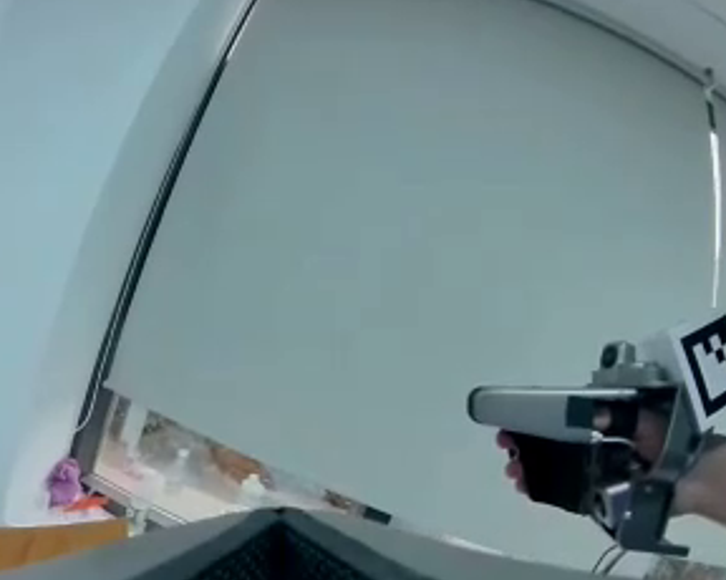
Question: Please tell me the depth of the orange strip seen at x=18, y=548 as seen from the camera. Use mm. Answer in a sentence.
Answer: In this image, the depth of the orange strip seen at x=18, y=548 is roughly 381 mm.

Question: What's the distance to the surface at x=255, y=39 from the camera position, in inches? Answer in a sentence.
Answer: From the viewpoint of this photo, the surface at x=255, y=39 is 45.8 in away.

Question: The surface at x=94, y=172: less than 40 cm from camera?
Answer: No.

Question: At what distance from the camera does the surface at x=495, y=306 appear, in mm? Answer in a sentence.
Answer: The distance between the lens and the surface at x=495, y=306 is 1022 mm.

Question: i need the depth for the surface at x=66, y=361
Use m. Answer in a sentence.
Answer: The range from the camera to the surface at x=66, y=361 is 0.810 m.

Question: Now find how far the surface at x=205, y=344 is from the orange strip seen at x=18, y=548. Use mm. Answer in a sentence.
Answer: As the crow flies, the orange strip seen at x=18, y=548 to the surface at x=205, y=344 is 678 mm.

